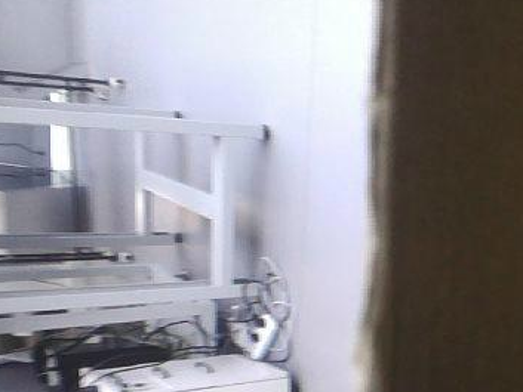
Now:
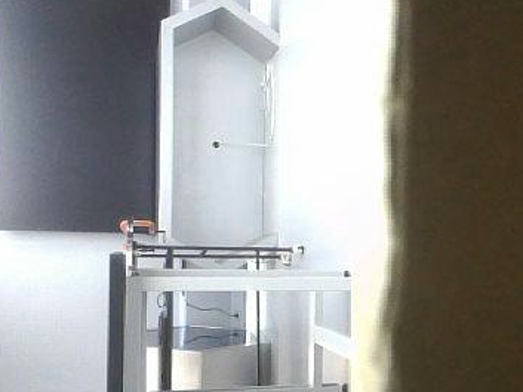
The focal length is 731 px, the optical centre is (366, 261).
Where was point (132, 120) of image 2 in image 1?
out of view
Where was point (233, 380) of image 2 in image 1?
[44, 225]
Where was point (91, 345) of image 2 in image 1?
out of view
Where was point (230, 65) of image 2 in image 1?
out of view
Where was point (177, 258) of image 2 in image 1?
out of view
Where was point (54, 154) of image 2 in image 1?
out of view
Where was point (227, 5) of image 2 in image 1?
out of view
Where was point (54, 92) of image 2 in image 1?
out of view
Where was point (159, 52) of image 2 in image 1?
out of view
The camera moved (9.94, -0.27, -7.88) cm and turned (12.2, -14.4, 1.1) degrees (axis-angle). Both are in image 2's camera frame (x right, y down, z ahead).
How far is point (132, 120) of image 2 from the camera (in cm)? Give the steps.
Same point in image 1: out of view, so can't triangulate
Depth ≈ 422.7 cm
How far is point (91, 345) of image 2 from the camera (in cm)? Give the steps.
Same point in image 1: out of view, so can't triangulate
Depth ≈ 415.5 cm
